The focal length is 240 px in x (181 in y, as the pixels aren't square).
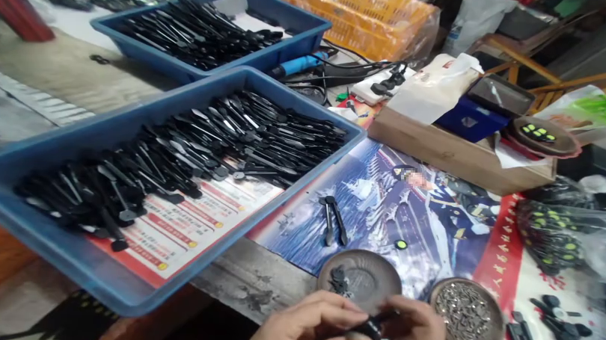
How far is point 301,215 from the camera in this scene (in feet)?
1.199

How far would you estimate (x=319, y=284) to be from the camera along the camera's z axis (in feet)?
0.969

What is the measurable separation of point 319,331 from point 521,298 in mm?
375

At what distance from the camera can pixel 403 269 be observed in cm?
33.6

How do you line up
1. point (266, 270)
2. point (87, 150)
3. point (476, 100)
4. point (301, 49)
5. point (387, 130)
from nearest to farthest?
point (266, 270), point (87, 150), point (476, 100), point (387, 130), point (301, 49)

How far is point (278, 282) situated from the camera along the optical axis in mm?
298

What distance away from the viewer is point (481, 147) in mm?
413

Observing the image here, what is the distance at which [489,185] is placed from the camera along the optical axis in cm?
46.4

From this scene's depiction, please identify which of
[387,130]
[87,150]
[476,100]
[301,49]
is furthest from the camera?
[301,49]

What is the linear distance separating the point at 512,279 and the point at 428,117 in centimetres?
38.8

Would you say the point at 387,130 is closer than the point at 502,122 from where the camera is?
No

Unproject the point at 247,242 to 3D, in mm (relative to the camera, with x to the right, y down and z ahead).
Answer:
(-79, 137, 325)

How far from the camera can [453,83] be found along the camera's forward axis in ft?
1.183

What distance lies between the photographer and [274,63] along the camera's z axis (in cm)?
56.2

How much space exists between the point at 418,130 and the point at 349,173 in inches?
6.60

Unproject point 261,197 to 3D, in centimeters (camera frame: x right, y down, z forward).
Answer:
(-6.5, 5.9, 37.3)

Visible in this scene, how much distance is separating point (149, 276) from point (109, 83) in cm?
47.2

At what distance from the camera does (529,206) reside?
431 millimetres

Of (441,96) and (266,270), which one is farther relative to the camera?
(441,96)

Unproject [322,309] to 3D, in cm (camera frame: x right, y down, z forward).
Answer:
(1.6, 15.4, 18.2)

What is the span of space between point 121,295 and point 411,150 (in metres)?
0.528

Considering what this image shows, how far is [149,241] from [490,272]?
52.2cm
